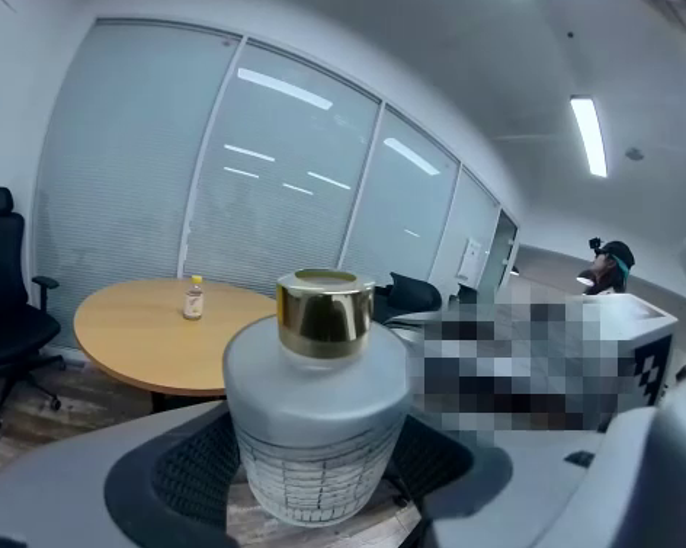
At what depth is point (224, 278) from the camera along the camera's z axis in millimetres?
1302

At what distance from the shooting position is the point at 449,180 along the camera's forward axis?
2.08 metres

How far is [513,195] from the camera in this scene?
9.260ft

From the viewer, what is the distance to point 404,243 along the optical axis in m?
1.96

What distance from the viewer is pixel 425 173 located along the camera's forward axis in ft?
6.22

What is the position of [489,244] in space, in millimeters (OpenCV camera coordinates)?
(1970, -416, 2739)

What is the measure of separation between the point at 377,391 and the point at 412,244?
81.63 inches

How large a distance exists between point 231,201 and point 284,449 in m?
1.44

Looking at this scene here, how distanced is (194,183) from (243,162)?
0.33 metres

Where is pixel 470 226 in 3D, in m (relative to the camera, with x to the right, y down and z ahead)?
(1.483, -0.573, 2.415)

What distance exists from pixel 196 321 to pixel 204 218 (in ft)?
2.45

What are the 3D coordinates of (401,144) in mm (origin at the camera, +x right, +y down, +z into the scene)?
(501, -1076, 1703)

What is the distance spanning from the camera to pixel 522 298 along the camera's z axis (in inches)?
141.78

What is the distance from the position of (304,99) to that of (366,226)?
1.01 metres

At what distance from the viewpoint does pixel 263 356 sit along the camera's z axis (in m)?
0.06

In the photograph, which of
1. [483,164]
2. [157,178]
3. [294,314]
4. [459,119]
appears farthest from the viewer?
[483,164]

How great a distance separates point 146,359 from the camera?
1.372ft

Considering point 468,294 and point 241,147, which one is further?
point 468,294

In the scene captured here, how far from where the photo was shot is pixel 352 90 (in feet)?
4.58

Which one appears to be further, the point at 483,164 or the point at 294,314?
the point at 483,164

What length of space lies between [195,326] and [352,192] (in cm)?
135.5

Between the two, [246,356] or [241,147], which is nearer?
[246,356]

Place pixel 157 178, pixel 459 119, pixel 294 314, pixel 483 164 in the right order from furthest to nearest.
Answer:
1. pixel 483 164
2. pixel 459 119
3. pixel 157 178
4. pixel 294 314
